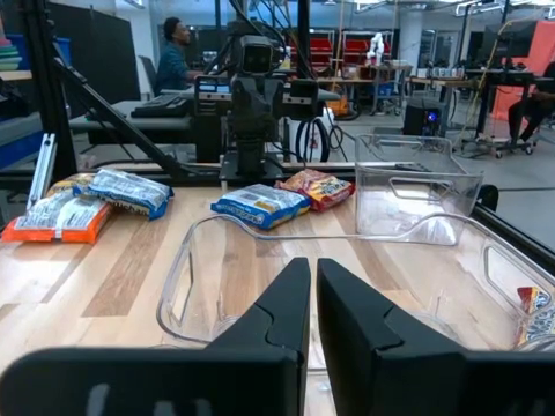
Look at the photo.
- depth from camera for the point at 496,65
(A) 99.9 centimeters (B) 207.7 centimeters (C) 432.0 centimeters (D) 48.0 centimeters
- C
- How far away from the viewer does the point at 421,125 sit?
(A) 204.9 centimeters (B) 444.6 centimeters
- B
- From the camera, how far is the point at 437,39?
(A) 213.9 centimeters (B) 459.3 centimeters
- B
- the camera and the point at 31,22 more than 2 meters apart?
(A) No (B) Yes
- A
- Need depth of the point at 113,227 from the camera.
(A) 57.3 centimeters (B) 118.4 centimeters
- A
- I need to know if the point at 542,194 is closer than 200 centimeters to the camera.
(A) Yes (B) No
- B
